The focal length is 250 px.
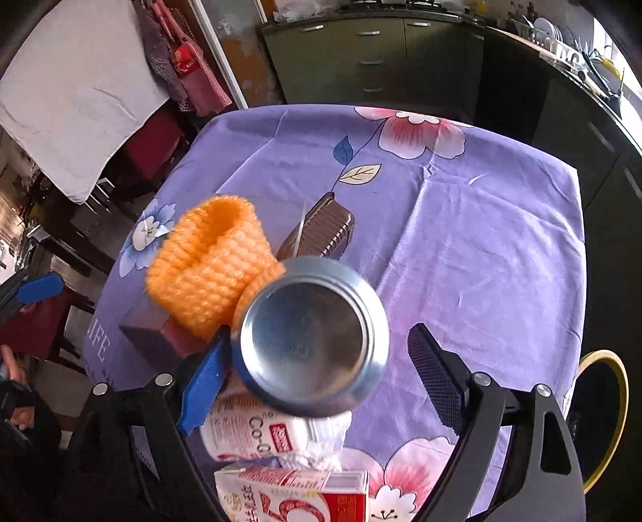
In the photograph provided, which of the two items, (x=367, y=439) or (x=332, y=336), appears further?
(x=367, y=439)

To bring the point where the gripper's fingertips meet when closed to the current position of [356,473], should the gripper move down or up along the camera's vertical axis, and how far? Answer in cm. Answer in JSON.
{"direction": "down", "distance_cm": 12.4}

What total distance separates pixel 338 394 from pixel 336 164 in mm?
270

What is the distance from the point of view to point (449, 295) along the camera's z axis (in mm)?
190

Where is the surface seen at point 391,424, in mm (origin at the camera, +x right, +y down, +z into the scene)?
(55, 121, 155)

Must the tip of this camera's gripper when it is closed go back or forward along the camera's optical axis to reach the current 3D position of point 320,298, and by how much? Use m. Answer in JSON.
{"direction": "back", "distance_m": 0.041}

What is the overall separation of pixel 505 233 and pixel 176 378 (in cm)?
28.4

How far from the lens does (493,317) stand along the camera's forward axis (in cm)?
17.1

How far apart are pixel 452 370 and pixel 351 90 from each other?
177.3 cm

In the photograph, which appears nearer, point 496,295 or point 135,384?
point 496,295

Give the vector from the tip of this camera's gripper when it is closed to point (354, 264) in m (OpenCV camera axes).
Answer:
(0.031, -0.037, 0.093)

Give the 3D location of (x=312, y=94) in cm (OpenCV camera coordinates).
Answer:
(-4.4, -118.5, 142.7)

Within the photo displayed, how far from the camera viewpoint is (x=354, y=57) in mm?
1135

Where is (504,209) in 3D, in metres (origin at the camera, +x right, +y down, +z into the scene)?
(0.204, -0.062, 0.212)

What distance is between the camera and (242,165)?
0.327 metres

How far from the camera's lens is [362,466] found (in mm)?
142

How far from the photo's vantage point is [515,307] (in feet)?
0.551

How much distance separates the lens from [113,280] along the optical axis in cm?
29.4

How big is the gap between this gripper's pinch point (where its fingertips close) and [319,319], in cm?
4.5

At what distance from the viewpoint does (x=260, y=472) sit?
13.3cm

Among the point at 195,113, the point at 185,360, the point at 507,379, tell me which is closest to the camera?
the point at 185,360

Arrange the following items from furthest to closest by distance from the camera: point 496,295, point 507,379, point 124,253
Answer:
point 124,253
point 496,295
point 507,379

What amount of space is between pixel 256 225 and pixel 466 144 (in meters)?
0.295

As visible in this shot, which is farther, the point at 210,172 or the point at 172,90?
the point at 172,90

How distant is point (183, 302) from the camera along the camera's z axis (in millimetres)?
81

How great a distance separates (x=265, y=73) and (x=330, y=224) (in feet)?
5.249

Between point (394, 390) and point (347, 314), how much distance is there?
12.3 cm
